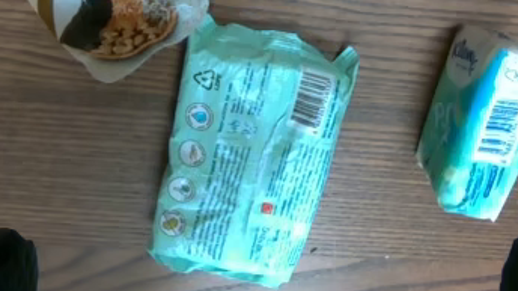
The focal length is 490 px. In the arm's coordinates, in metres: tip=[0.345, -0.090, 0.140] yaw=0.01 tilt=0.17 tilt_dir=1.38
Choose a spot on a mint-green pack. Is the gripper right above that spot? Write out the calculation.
Mint-green pack: at (265, 92)
Going straight down, the gripper lands at: (254, 80)
Offset right in the image ≈ 0.005 m
Offset up in the image ≈ -0.005 m
Image right, in the arm's axes = (cos(yaw), sin(yaw)) = (cos(0.01), sin(0.01)) = (1.000, 0.010)
Image up, in the arm's axes = (-sin(yaw), cos(yaw)) = (-0.010, 1.000)
Move = offset right × image right + offset up × image up = 0.005 × (1.000, 0.010) + (-0.005) × (-0.010, 1.000) = (0.005, -0.005) m
Target = tip + move = (0.345, -0.090) + (0.005, -0.005) = (0.350, -0.095) m
Distance to move = √(0.005² + (-0.005)²) = 0.007 m
Lined up (within 0.02 m)? 0.007 < 0.02, so yes
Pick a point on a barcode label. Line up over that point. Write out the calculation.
Barcode label: at (318, 85)
Going straight down, the gripper lands at: (254, 80)
Offset right in the image ≈ 0.029 m
Offset up in the image ≈ -0.002 m
Image right, in the arm's axes = (cos(yaw), sin(yaw)) = (cos(0.01), sin(0.01)) = (1.000, 0.010)
Image up, in the arm's axes = (-sin(yaw), cos(yaw)) = (-0.010, 1.000)
Move = offset right × image right + offset up × image up = 0.029 × (1.000, 0.010) + (-0.002) × (-0.010, 1.000) = (0.029, -0.002) m
Target = tip + move = (0.345, -0.090) + (0.029, -0.002) = (0.374, -0.092) m
Distance to move = √(0.029² + (-0.002)²) = 0.029 m
Lined up to begin with (within 0.02 m)? 0.029 ≥ 0.02, so no
